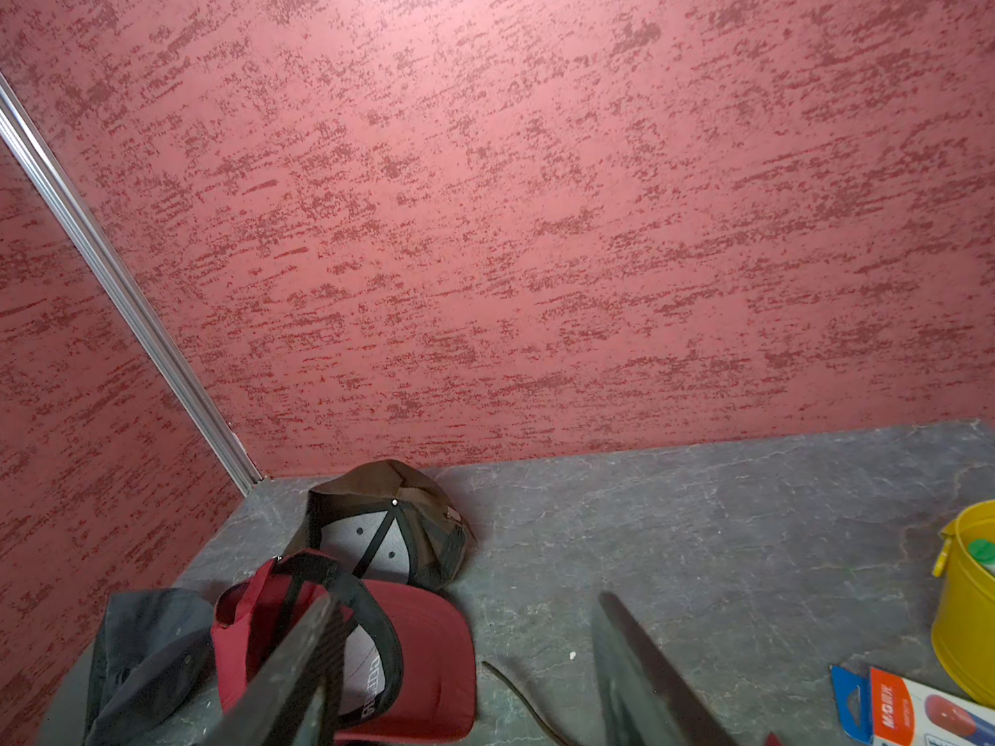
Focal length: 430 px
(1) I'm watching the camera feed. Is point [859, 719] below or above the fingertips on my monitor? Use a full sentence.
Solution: In the photo, point [859, 719] is below the fingertips.
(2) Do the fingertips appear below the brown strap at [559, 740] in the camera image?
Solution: No.
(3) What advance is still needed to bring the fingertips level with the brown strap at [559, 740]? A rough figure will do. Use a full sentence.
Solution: Along the tool axis, the brown strap at [559, 740] sits beyond the tool tip by 139 mm.
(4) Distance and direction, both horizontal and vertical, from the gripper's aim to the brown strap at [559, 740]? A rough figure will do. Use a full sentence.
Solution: Pointing the fingers straight at the brown strap at [559, 740] calls for a shift of 75 mm right and 337 mm down.
